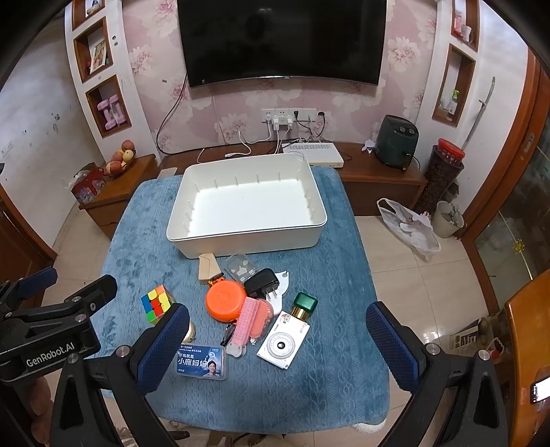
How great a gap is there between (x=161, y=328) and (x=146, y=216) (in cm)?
55.4

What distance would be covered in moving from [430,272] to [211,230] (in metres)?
1.328

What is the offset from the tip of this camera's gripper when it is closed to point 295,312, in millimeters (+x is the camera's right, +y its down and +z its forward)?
(28, 81, 216)

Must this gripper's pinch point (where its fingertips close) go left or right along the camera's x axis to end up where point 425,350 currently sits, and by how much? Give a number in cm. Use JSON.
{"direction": "right", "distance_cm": 5.9}

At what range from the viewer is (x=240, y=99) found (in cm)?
101.9

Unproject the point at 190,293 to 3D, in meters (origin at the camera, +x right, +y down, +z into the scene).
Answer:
(-0.175, 0.102, 0.391)

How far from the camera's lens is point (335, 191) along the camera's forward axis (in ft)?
1.798

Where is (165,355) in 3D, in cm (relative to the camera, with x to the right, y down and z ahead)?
(-5.2, 5.2, 7.8)

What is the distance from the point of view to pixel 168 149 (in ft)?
4.055

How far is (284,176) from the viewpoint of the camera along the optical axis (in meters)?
0.559

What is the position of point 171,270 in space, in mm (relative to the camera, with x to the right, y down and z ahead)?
(-235, 61, 420)

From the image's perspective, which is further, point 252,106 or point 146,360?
point 252,106

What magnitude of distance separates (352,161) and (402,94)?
0.637 m

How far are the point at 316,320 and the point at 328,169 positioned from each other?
0.443 meters

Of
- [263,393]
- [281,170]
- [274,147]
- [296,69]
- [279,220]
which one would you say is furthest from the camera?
[274,147]

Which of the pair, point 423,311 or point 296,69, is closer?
point 296,69

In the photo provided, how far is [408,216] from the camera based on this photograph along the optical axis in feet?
3.937

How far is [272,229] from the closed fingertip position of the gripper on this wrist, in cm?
25.1

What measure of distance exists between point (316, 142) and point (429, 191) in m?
0.839

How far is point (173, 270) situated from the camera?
1.382 ft

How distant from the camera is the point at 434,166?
3.379ft

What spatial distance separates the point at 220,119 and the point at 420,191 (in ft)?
4.470

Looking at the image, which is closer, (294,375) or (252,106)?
(294,375)

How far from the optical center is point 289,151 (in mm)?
1103

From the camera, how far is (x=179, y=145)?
1.223 metres

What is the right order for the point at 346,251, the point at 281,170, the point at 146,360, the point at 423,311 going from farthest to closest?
the point at 423,311
the point at 281,170
the point at 346,251
the point at 146,360

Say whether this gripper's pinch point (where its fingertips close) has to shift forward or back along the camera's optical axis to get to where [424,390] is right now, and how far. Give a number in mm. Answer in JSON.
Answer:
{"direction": "back", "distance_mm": 85}
